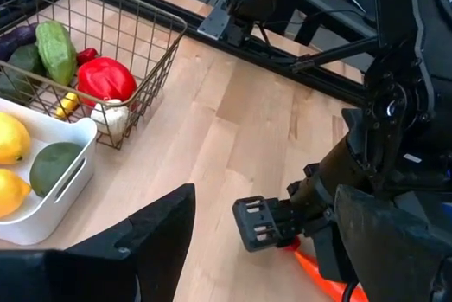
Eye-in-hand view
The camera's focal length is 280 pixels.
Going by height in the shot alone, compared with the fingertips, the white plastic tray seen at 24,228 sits lower.
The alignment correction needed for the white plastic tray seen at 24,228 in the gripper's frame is 20.2 centimeters left and 10.0 centimeters down.
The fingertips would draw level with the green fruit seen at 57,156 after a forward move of 19.3 centimeters.
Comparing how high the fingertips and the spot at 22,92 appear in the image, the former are lower.
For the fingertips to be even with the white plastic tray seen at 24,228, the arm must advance 11.8 centimeters.
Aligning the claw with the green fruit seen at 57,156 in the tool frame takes 20.7 centimeters left and 5.9 centimeters down.
